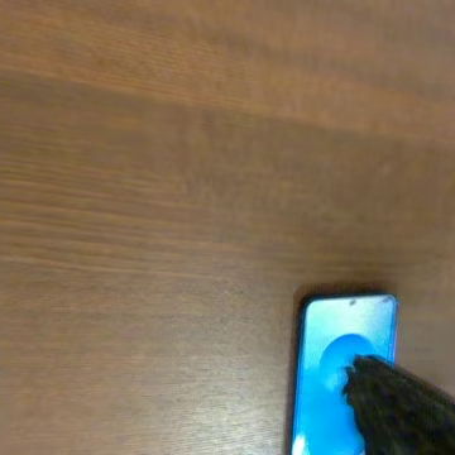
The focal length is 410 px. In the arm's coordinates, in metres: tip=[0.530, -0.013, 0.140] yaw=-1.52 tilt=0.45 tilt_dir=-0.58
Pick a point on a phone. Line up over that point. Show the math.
Phone: at (346, 329)
Where the gripper would land: (101, 260)
Error right in the image ≈ 0.167 m
Error up in the image ≈ -0.054 m
Image right, in the arm's axes = (cos(yaw), sin(yaw)) = (cos(-1.52), sin(-1.52)) = (0.051, -0.999)
Image up, in the arm's axes = (-sin(yaw), cos(yaw)) = (0.999, 0.051)
Move = error right * image right + error up * image up = 0.167 * (0.051, -0.999) + (-0.054) * (0.999, 0.051) = (-0.045, -0.170) m
Goal = tip + move = (0.530, -0.013) + (-0.045, -0.170) = (0.485, -0.183) m
Distance to move = sqrt((-0.045)^2 + (-0.170)^2) = 0.176 m
Lined up to begin with (within 0.02 m)? 0.176 >= 0.02, so no
